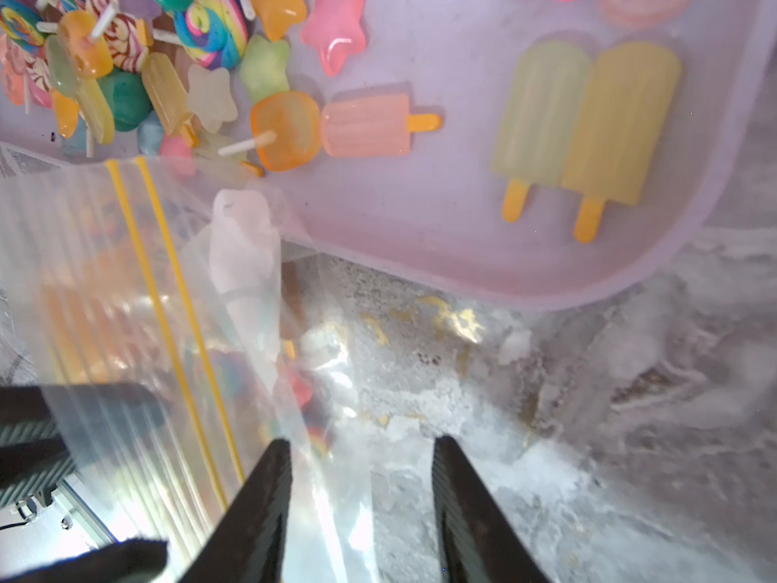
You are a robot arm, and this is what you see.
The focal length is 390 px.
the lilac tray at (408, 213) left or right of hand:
Right.
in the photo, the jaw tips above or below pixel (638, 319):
Below.
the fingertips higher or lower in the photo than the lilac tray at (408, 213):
Lower.
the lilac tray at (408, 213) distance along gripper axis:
1.5 inches.
